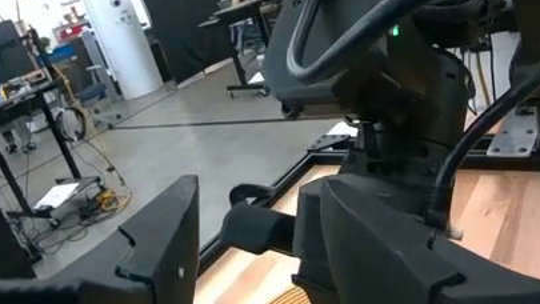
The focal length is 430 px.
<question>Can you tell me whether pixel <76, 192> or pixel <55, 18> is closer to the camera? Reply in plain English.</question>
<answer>The nearer one is pixel <76, 192>.</answer>
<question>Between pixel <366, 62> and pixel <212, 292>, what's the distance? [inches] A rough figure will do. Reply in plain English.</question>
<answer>Approximately 18in.</answer>
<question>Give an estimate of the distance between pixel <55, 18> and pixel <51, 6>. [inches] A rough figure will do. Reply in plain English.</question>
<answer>approx 6in</answer>
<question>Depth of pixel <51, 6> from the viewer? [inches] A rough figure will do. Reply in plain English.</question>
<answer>Pixel <51, 6> sits about 188in away.</answer>
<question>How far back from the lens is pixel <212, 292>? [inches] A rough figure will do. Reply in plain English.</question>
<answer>It's roughly 22in from the lens.</answer>
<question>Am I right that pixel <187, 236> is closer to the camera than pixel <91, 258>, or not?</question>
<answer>No.</answer>
